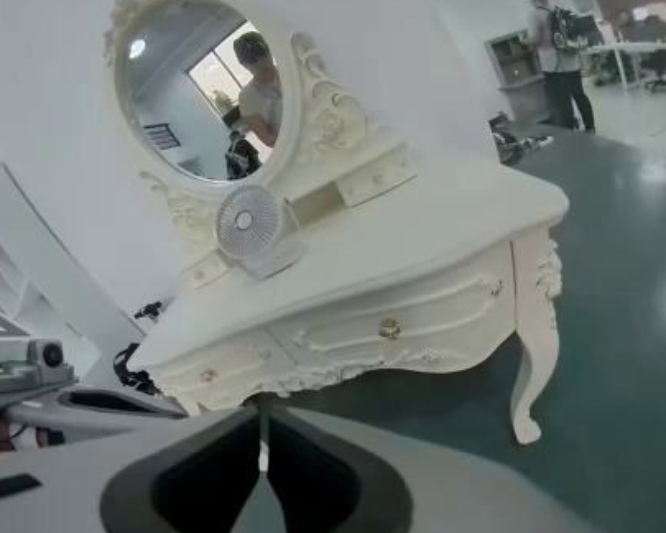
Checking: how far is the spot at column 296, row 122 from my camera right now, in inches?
Approx. 22.9 in

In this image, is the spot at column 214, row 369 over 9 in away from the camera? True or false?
True

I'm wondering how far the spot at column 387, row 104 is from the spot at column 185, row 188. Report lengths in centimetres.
Approx. 60.8 cm

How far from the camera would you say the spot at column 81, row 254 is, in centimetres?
Approx. 82.1 cm

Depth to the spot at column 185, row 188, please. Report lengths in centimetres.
Approx. 65.5 cm

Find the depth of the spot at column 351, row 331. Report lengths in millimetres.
Approx. 406 mm

